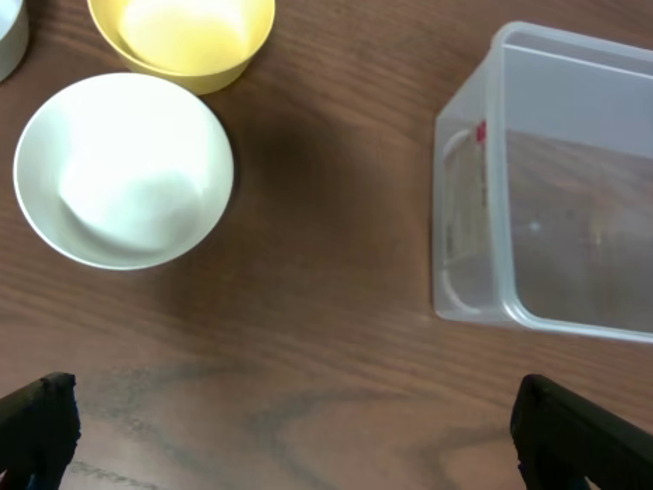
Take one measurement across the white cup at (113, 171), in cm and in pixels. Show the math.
Real span ≈ 12.1 cm
Edges: (14, 171), (232, 171)
Span in pixels = 232 − 14 = 218 px
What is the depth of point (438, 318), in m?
0.326
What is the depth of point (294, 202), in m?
0.325
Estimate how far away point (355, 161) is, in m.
0.342
